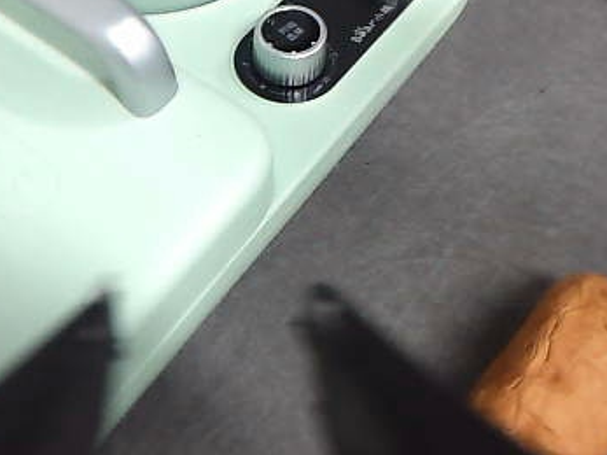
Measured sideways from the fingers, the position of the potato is 132 millimetres right.
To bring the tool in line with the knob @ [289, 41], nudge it right.
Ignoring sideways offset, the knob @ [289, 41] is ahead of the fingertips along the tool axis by 233 millimetres.
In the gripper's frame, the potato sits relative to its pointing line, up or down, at 125 millimetres down.
